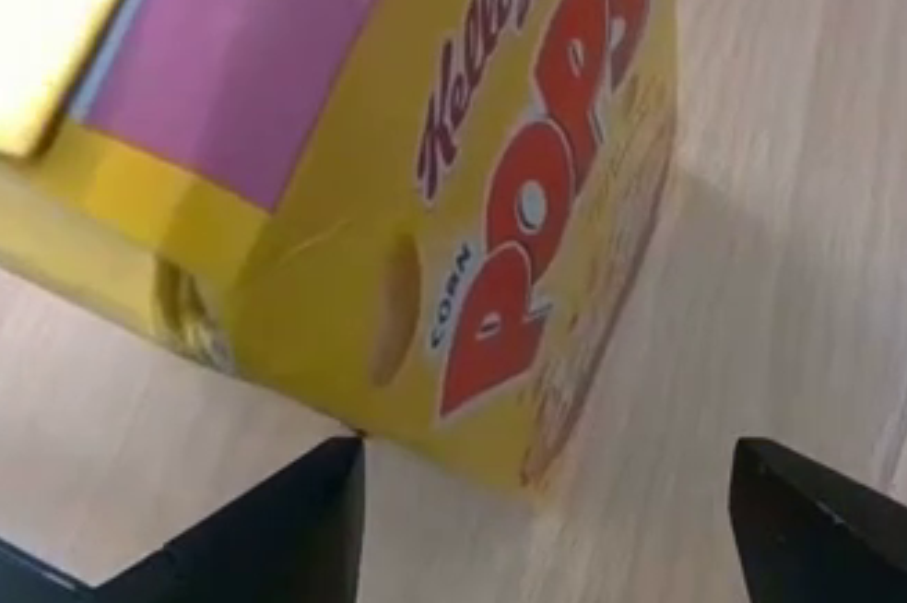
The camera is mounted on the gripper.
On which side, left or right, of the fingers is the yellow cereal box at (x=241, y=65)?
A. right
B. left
B
